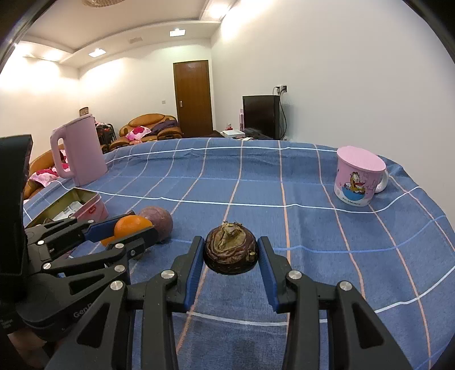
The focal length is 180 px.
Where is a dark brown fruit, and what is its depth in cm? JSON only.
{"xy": [231, 253], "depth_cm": 10.3}
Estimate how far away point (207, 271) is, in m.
0.177
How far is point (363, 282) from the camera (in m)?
0.134
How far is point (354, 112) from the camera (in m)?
0.782
